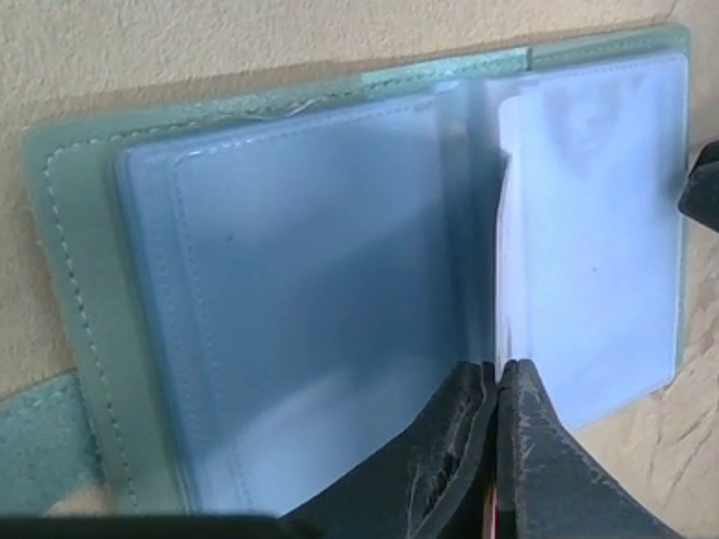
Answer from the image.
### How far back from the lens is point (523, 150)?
7.0 in.

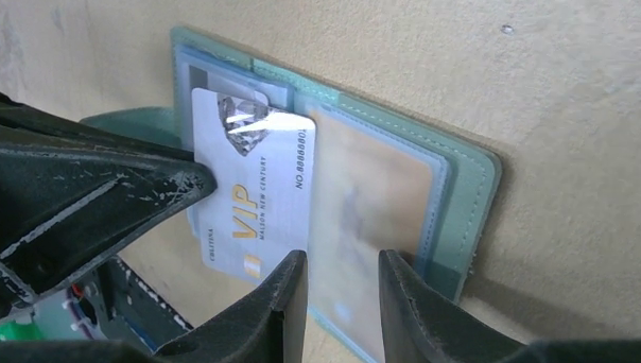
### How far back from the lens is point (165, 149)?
7.5 in.

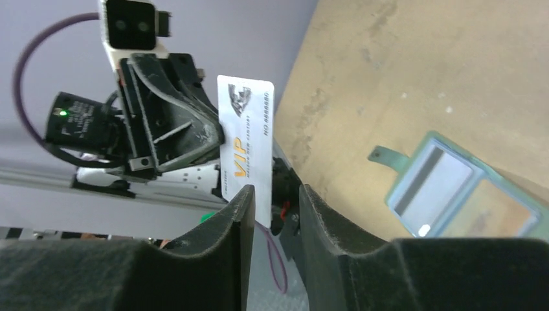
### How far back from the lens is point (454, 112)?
11.5 in.

